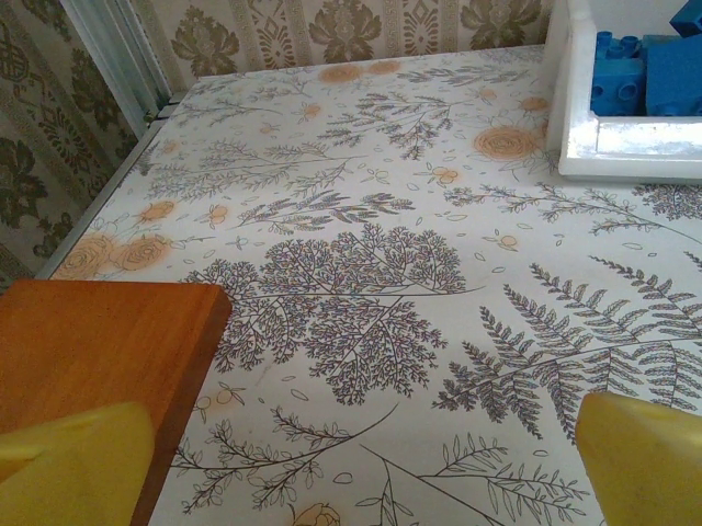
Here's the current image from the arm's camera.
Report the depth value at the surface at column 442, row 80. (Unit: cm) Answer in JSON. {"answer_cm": 35.5}
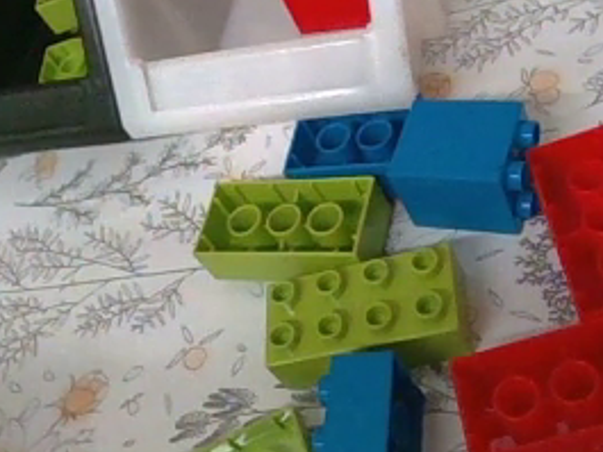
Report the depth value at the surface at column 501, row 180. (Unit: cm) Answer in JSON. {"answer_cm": 27.3}
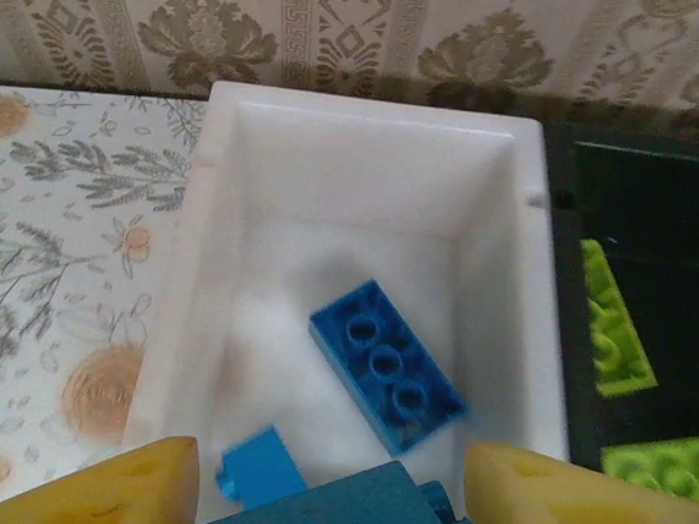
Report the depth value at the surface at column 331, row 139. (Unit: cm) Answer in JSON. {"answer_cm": 21.0}
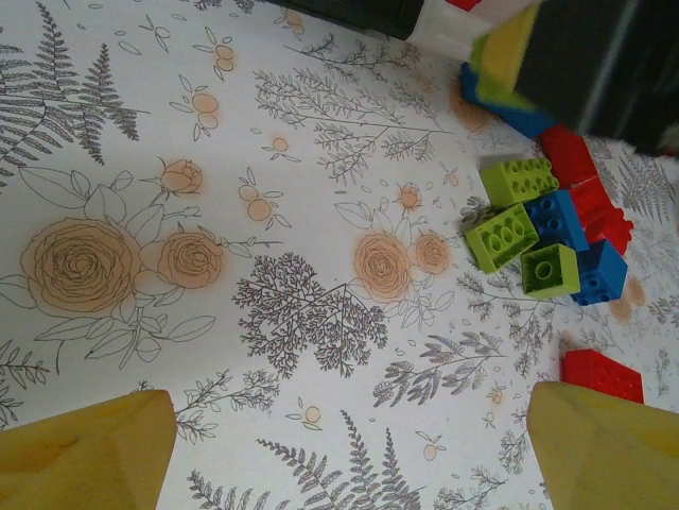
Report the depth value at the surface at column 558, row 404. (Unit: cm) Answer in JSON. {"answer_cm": 8.1}
